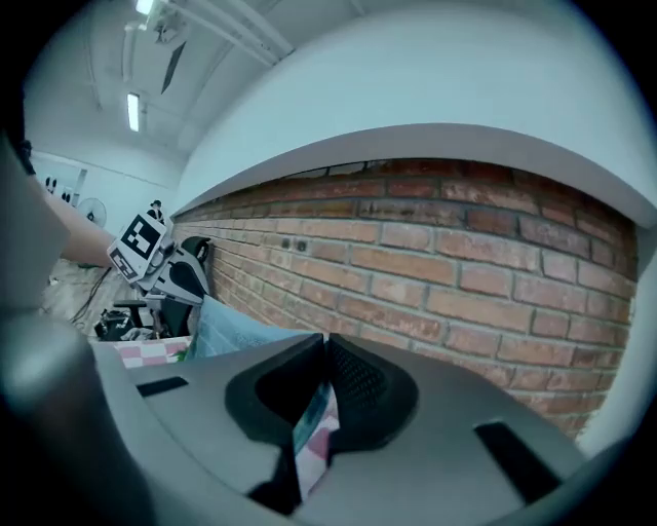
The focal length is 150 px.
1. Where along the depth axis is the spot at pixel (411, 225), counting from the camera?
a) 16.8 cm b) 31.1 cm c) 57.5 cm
b) 31.1 cm
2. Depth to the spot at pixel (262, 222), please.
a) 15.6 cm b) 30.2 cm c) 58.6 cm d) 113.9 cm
c) 58.6 cm
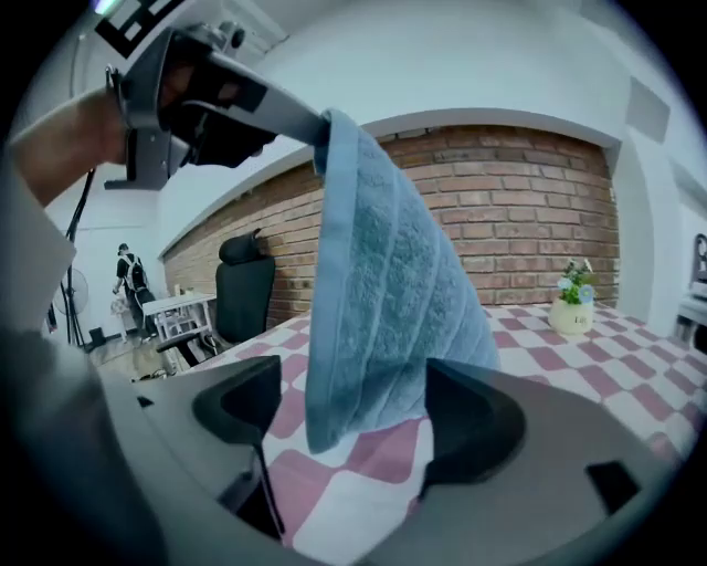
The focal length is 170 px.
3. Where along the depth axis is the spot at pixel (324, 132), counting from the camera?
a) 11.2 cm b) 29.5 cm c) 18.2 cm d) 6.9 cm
a) 11.2 cm
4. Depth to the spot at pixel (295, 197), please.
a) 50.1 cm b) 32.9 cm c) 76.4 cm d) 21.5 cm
c) 76.4 cm
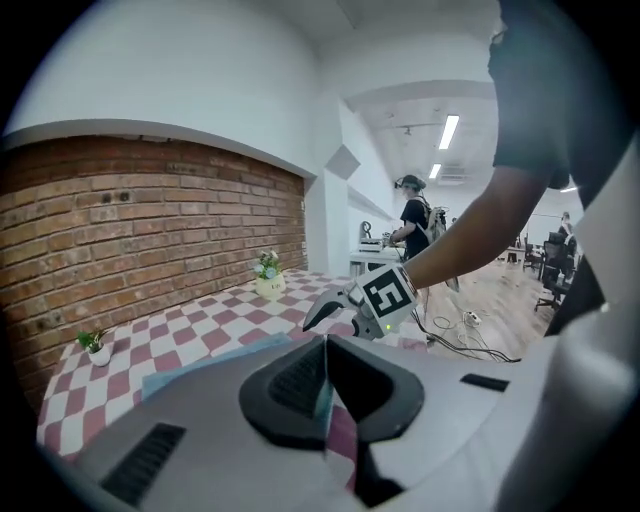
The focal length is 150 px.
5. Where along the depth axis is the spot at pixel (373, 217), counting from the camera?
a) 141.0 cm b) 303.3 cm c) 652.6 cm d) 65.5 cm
b) 303.3 cm
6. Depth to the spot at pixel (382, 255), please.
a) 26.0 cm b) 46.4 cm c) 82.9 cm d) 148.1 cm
d) 148.1 cm
